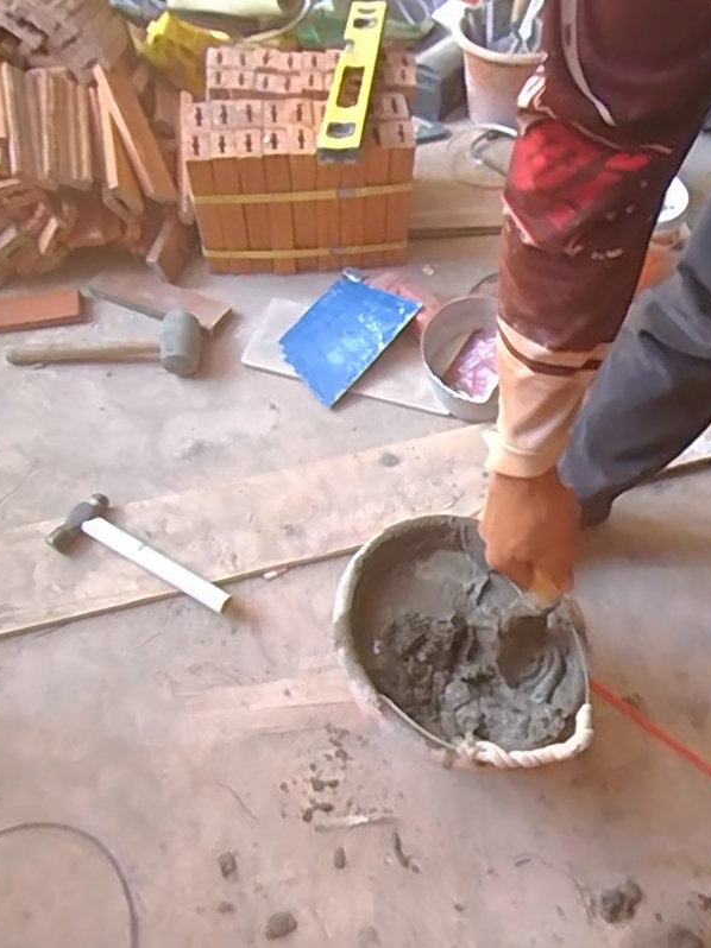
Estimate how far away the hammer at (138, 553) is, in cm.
85.1
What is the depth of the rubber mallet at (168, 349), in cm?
104.1
